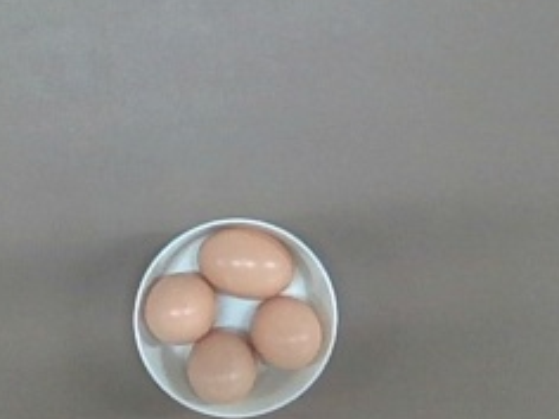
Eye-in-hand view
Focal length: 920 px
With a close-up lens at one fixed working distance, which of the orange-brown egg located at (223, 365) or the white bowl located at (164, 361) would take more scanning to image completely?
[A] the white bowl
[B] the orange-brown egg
A
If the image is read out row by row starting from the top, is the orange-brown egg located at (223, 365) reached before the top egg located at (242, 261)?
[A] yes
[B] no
B
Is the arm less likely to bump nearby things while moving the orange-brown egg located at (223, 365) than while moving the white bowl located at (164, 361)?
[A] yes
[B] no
A
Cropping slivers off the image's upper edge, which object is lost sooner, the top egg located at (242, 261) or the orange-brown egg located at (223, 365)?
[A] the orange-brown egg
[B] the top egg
B
